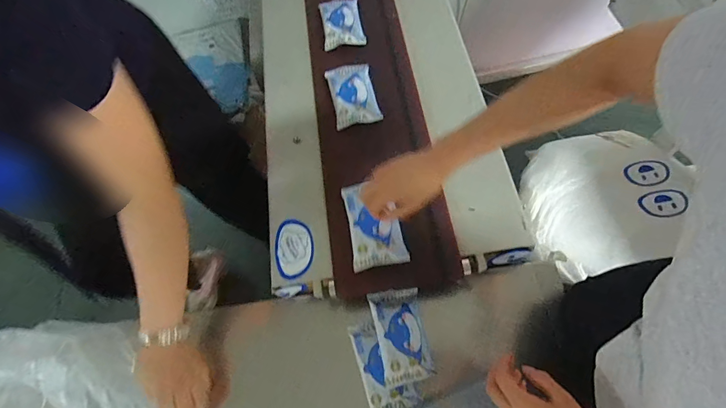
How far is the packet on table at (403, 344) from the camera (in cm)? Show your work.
Opposite edges: (390, 290), (411, 383)
True size ≈ 15.1 cm
Size in the image = sqrt((411 - 390)^2 + (383 - 290)^2) = 95 px
Focal length ≈ 370 px
Depth = focal length * true size / size in the image = 370 * 15.1 / 95 = 58.8 cm
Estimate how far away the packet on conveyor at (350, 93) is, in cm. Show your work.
Opposite edges: (346, 65), (360, 124)
True size ≈ 11.5 cm
Size in the image = sqrt((360 - 346)^2 + (124 - 65)^2) = 61 px
Depth = focal length * true size / size in the image = 370 * 11.5 / 61 = 69.8 cm
